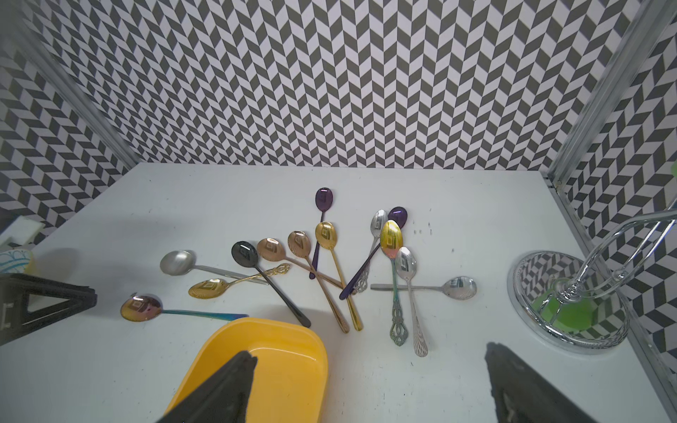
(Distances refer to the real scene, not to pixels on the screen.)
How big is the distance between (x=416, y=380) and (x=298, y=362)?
16.1 centimetres

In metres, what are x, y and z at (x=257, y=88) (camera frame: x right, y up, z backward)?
(-0.205, 0.270, -0.521)

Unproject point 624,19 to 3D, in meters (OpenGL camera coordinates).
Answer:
(0.426, 0.294, -0.370)

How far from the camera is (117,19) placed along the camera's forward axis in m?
0.471

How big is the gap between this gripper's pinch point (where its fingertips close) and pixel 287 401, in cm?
27.6

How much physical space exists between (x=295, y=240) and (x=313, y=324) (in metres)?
0.150

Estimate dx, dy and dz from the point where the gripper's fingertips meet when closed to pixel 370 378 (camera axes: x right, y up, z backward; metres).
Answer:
(0.020, -0.147, -0.223)

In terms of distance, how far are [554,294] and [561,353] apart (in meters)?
0.076

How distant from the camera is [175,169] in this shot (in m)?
0.645

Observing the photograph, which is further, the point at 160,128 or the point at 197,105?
the point at 160,128

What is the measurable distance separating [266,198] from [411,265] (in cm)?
35.9

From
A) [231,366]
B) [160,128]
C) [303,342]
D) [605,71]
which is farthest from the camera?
[160,128]

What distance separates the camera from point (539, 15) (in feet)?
1.234

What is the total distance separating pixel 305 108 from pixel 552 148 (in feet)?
1.787

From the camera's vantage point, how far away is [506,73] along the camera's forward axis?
0.432m

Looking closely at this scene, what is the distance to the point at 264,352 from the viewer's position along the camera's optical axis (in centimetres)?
34.1

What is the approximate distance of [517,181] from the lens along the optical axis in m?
0.545

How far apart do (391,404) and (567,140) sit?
583 millimetres

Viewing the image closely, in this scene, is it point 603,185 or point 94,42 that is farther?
point 94,42

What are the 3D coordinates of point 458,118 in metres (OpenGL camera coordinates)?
(0.226, 0.199, -0.500)

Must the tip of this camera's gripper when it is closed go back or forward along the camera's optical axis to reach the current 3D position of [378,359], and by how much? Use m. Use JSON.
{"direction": "forward", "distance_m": 0.238}

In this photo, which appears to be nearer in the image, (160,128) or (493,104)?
(493,104)

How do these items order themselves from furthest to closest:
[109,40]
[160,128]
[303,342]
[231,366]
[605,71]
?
[160,128] > [109,40] > [605,71] > [303,342] > [231,366]

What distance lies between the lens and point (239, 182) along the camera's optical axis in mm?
609

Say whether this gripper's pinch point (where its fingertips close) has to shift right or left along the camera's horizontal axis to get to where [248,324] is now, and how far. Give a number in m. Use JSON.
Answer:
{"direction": "left", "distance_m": 0.141}

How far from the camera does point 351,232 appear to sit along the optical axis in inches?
18.97

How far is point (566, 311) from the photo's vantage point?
0.339 metres
